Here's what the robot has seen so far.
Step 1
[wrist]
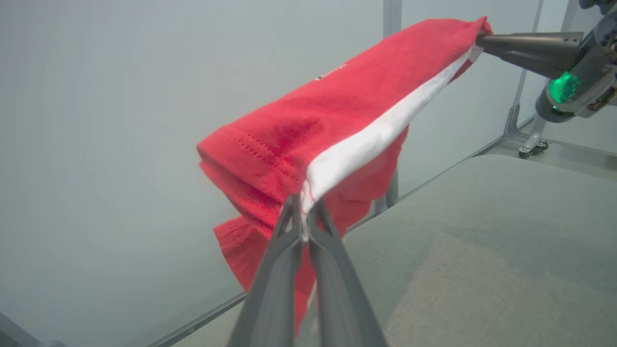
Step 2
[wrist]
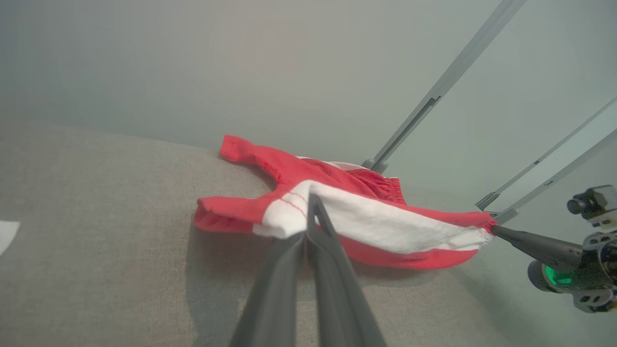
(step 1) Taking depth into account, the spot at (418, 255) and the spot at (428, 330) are eleven centimetres apart.
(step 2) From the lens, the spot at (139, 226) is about nineteen centimetres away.
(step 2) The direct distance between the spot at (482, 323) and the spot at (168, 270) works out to thirty-seven centimetres.
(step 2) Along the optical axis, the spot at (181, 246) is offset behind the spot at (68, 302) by six centimetres.
